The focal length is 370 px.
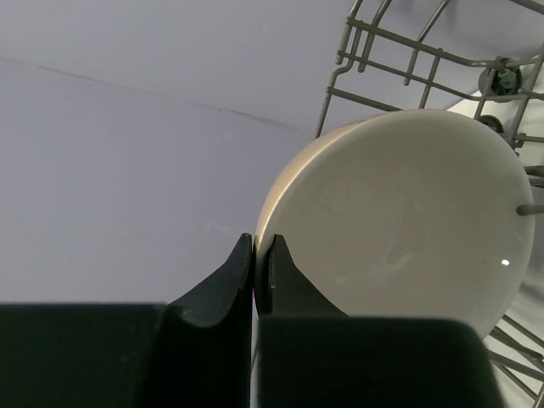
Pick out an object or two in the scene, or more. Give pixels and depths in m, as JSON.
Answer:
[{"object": "cream-beige bowl", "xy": [404, 215], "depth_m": 0.172}]

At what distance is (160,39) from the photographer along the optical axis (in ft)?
1.211

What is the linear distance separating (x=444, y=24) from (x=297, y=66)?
5.68 inches

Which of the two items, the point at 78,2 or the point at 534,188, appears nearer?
the point at 534,188

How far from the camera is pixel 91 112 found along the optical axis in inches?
18.24

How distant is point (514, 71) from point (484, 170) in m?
0.195

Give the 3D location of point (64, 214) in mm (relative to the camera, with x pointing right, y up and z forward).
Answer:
(-242, -13, 435)

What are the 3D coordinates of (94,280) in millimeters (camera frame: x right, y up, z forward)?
(-204, -87, 429)

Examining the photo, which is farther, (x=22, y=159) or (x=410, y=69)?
(x=22, y=159)

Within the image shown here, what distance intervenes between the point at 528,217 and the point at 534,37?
0.191 meters

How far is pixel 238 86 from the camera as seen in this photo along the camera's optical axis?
0.435 m

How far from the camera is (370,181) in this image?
162 mm

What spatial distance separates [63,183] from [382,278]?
40.3 centimetres

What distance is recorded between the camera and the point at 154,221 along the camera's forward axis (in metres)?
0.456

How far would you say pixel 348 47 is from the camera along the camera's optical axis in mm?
299

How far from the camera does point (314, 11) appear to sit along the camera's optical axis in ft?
0.966

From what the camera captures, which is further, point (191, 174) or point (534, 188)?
point (191, 174)

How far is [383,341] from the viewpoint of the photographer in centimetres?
3.2
